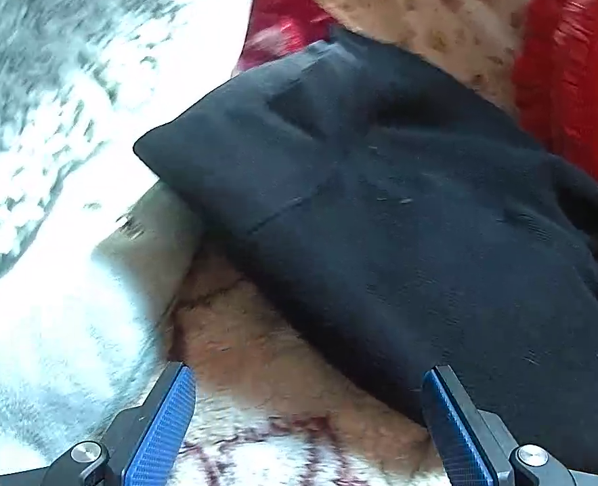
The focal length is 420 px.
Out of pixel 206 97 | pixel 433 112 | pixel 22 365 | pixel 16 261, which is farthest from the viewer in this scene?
pixel 433 112

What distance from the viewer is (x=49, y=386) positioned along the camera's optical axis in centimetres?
11.2

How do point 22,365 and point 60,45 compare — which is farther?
point 60,45

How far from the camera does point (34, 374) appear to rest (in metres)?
0.113

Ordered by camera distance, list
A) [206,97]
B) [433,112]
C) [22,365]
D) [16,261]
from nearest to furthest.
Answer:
[22,365], [16,261], [206,97], [433,112]

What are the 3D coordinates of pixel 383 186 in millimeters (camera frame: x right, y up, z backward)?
(42, 28, -206)

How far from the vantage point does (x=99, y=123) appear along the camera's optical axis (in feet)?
0.548

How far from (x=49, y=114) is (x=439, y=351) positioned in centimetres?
18.0

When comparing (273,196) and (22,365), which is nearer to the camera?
(22,365)

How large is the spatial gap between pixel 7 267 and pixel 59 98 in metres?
0.073

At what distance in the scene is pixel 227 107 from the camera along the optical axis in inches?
6.51

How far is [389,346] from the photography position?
13.5 cm

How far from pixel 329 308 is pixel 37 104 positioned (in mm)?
143

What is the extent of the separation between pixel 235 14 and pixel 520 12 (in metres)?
0.316

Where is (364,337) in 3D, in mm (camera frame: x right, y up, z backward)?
(22, -31, -135)

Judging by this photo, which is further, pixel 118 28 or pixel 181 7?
pixel 181 7

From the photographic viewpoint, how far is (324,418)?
13.9cm

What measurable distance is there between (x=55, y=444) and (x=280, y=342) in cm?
9.1

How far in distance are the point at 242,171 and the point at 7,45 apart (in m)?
0.116

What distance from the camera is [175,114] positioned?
0.203 m

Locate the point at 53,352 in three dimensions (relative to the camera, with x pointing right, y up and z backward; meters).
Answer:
(-0.082, -0.035, -0.117)

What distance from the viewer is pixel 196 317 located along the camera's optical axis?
15.4 cm

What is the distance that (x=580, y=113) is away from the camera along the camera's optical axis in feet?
0.961
